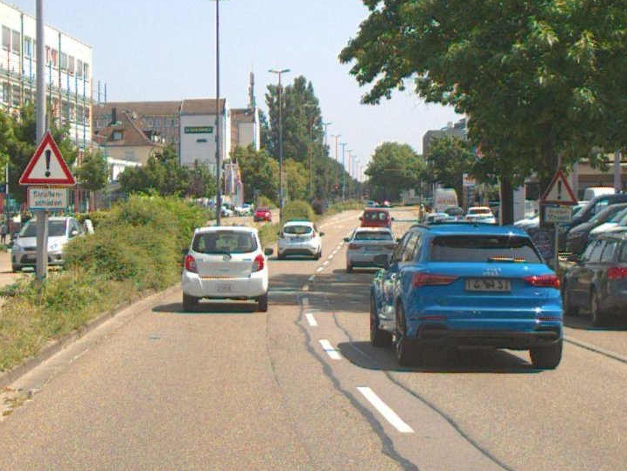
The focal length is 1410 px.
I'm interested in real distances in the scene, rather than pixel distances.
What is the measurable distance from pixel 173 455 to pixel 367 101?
3191cm

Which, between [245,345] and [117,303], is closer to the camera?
[245,345]

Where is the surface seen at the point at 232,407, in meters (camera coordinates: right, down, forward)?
(-0.71, 1.42, 12.28)

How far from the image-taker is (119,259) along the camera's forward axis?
1218 inches

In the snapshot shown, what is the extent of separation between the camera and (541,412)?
485 inches

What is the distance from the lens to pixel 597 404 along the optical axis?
13025mm

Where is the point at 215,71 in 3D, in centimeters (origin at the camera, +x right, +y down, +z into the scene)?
(-405, -647, 5842)

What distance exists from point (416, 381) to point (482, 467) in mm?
5277

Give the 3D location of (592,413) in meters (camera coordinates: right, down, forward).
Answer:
(2.36, 1.45, 12.31)

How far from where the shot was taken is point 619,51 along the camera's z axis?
107 ft

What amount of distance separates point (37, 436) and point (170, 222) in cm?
2607

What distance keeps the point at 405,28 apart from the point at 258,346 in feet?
63.0

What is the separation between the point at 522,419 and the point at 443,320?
3359 mm

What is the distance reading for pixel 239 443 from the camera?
33.9ft

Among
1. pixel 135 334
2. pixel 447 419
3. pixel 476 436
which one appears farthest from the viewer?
pixel 135 334

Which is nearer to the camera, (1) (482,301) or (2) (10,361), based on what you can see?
(2) (10,361)

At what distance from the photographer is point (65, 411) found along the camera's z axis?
11.9m

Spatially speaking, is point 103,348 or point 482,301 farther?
point 103,348

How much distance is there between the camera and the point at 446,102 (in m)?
46.1

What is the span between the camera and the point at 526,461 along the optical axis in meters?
9.76

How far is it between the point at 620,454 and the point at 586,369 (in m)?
6.27

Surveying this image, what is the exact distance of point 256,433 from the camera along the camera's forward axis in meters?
10.7

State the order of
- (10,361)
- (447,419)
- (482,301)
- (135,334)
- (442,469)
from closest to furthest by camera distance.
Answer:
1. (442,469)
2. (447,419)
3. (10,361)
4. (482,301)
5. (135,334)
